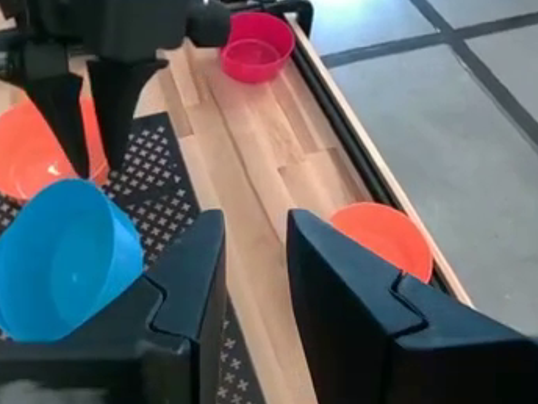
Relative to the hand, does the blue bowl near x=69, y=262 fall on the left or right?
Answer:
Left, judging by the image.
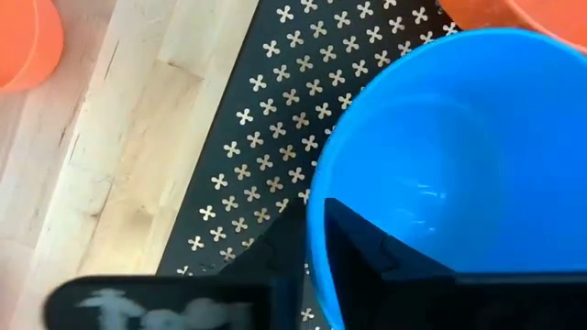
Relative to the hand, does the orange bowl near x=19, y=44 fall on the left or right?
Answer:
Left, judging by the image.
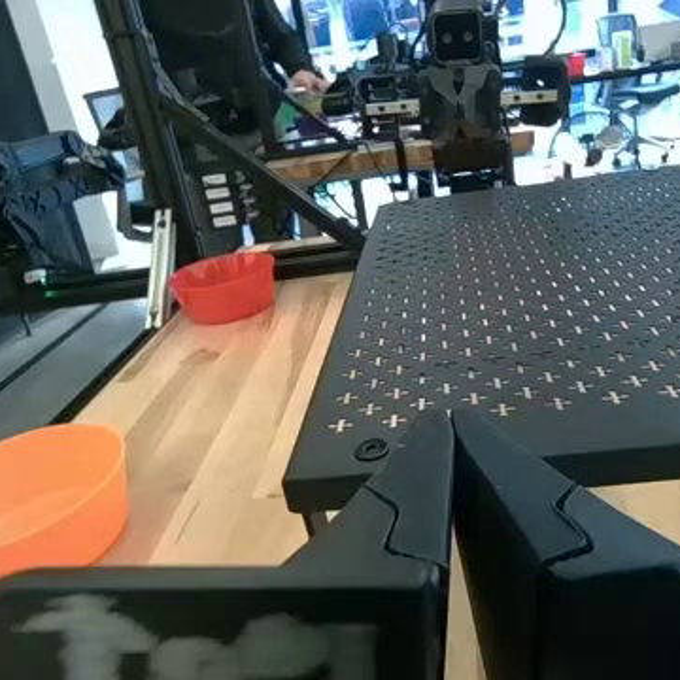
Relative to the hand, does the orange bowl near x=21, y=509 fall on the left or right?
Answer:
Left, judging by the image.
